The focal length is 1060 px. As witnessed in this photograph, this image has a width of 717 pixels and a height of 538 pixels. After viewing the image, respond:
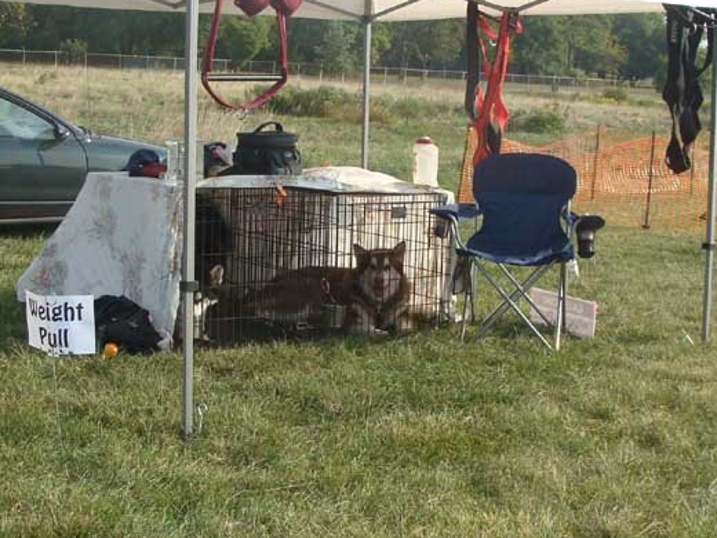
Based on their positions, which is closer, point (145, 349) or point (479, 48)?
point (145, 349)

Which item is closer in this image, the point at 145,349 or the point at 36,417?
the point at 36,417

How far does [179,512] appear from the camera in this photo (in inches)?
140

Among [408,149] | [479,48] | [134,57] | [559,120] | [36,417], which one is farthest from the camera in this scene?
[134,57]

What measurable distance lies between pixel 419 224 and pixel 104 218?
1838 millimetres

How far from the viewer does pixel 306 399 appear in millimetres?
4856

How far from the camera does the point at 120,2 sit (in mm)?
7869

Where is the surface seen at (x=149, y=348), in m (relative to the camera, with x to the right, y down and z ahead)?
(-1.07, 0.41, 5.45)

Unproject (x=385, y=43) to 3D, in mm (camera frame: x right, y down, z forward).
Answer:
(1519, -12729, 60199)

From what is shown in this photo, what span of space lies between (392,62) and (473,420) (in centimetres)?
6363

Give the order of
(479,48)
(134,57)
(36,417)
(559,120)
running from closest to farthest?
1. (36,417)
2. (479,48)
3. (559,120)
4. (134,57)

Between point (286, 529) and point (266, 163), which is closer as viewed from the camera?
point (286, 529)

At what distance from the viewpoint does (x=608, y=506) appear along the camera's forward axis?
3750mm

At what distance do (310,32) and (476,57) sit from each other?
40853 mm

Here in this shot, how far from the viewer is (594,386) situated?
530cm

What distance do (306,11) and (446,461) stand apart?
5437mm

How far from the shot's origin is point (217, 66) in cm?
4081

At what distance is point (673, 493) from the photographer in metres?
3.90

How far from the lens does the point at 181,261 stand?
16.9ft

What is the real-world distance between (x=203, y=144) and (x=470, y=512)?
12.9 ft

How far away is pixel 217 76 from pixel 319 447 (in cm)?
189

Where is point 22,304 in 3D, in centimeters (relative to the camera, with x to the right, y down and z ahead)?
(-206, 22, 653)

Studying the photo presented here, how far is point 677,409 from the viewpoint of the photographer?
501 centimetres
